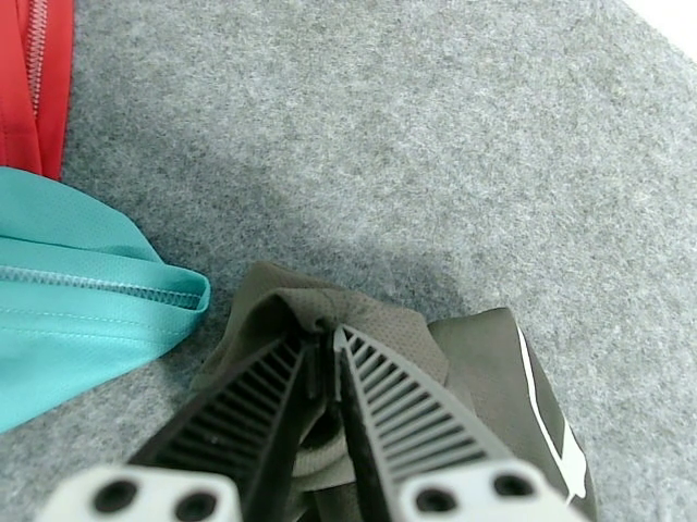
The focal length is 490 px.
I'd like the distance from the camera to the red zip-front garment at pixel 38,65. Roughly is fine.
Answer: Approximately 185 mm.
The teal zip-front garment at pixel 76,299 — depth? Roughly is fine.
Answer: Maybe 166 mm.
Between point 139,295 and point 571,298, which is further from where the shot was taken?
Answer: Point 571,298 is the more distant one.
How far into the scene is point 575,360, counting from the camera? Roughly is fine.
Answer: I'd say 234 mm.
Estimate the camera's range to point 257,355. Roughly is fine.
Answer: Point 257,355 sits about 116 mm away.
How far is the teal zip-front garment at pixel 76,299 located from point 76,214? Roughly is fine.
Answer: Best guess: 30 mm.
